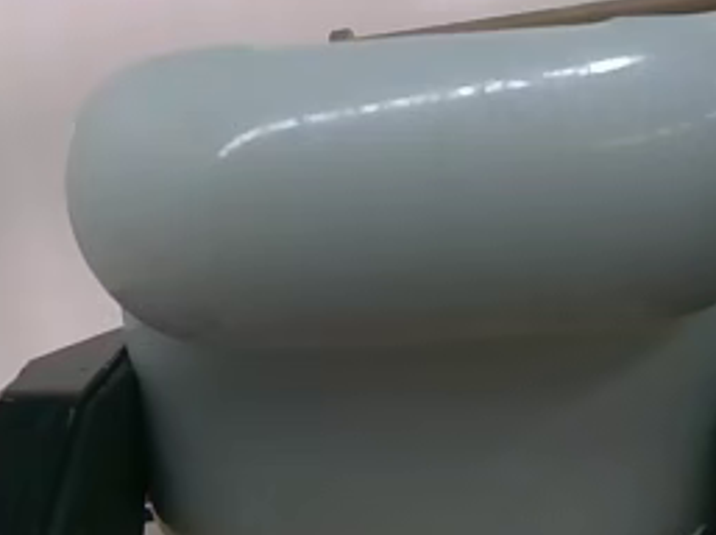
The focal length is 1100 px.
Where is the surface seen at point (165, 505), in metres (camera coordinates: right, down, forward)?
(-0.017, 0.021, 0.095)

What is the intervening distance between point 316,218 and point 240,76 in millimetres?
13

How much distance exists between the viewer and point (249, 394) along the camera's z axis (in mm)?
87

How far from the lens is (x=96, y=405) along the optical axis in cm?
8.2

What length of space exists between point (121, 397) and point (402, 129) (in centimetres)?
3.2

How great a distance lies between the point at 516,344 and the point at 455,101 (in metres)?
0.020

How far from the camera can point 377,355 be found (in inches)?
3.36

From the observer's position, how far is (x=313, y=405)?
8.7 centimetres

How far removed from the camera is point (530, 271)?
0.077 m

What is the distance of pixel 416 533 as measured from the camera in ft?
0.300

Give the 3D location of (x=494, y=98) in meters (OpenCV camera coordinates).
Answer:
(0.009, -0.012, 0.077)

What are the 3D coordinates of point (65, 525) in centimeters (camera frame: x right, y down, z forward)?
(-1.9, 1.7, 7.0)

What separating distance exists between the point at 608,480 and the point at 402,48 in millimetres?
38

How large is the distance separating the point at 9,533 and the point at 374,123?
0.036 m

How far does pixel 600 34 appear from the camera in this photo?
0.265ft

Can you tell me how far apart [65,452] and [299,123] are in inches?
1.11

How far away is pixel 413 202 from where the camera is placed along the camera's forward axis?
2.96 inches

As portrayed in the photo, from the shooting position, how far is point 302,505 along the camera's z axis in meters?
0.091
